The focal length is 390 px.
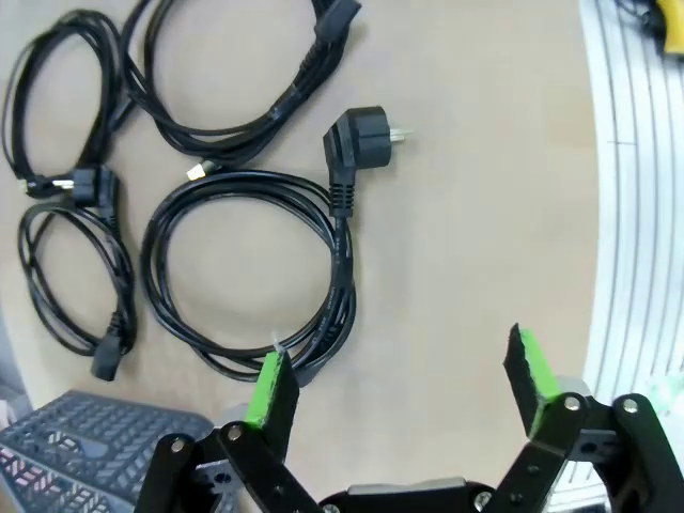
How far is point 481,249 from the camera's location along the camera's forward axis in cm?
24.6

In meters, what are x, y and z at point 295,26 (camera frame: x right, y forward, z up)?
(-0.033, 0.231, 0.162)

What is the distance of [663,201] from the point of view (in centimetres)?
33.6

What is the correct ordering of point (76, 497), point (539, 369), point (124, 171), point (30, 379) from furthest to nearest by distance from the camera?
point (30, 379) > point (124, 171) > point (76, 497) > point (539, 369)

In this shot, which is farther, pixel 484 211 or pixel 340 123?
pixel 484 211

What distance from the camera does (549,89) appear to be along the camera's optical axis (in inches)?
8.55

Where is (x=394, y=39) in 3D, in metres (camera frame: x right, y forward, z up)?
(0.034, 0.225, 0.147)

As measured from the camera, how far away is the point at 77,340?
30.4cm

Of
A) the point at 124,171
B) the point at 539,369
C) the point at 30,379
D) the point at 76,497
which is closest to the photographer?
the point at 539,369

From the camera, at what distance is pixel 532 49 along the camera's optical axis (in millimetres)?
213

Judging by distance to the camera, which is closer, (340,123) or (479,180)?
(340,123)

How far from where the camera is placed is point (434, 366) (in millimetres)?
267

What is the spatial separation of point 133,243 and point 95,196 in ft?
0.17

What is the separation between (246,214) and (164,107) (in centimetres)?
10.7

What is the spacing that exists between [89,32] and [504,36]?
333mm

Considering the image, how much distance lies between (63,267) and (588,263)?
17.36 inches

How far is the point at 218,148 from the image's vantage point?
0.24 meters

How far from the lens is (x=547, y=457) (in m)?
0.07

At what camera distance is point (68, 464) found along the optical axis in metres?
0.21

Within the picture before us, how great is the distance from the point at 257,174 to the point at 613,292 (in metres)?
0.40

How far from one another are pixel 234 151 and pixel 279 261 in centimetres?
8.2

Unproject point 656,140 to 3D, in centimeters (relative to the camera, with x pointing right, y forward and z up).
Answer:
(35.9, 32.3, 14.0)

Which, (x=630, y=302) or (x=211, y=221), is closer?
(x=211, y=221)
